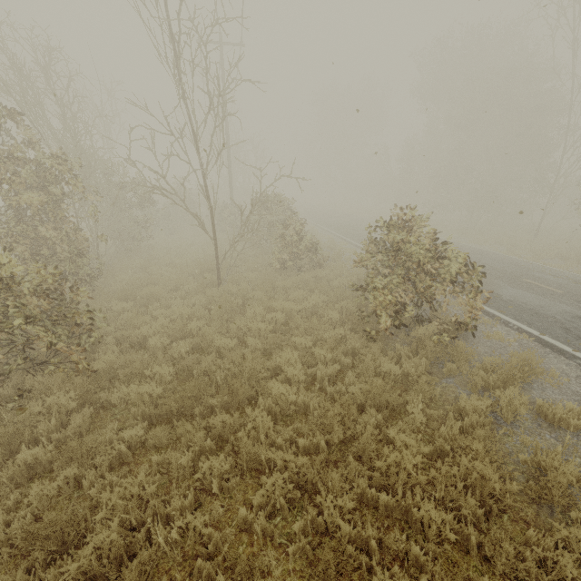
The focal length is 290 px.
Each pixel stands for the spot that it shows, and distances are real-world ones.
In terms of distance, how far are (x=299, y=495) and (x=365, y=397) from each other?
7.12 ft

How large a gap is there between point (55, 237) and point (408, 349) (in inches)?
388

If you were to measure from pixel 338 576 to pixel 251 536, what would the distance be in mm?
1074

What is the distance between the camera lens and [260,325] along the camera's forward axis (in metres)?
7.27

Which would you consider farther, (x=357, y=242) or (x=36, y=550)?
(x=357, y=242)

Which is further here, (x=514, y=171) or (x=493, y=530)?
(x=514, y=171)

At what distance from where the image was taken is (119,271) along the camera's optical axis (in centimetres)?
1180

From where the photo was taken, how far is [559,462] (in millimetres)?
3812

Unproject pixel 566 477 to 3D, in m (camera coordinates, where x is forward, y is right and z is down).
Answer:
(3.73, 3.55, 2.41)

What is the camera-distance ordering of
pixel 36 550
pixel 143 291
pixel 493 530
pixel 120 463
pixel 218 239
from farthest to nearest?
pixel 218 239, pixel 143 291, pixel 120 463, pixel 493 530, pixel 36 550

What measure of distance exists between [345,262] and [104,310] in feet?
34.4

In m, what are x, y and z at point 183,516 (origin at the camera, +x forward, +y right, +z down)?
(3.42, -1.26, 2.66)

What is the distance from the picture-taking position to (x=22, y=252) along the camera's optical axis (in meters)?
7.60

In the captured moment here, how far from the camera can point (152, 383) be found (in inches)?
195

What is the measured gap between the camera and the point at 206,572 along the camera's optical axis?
9.93 ft

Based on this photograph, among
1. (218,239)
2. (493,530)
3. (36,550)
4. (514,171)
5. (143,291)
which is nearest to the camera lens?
(36,550)

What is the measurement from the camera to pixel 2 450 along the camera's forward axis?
13.7ft

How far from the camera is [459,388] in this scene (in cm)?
585

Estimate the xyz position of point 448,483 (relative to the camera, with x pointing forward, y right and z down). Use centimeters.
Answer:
(372, 202, 247)

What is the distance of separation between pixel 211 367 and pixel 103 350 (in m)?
2.74

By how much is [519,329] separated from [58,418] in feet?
35.1

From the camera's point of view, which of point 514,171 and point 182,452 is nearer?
point 182,452

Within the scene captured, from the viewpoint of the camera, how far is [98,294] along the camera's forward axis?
9.10 m
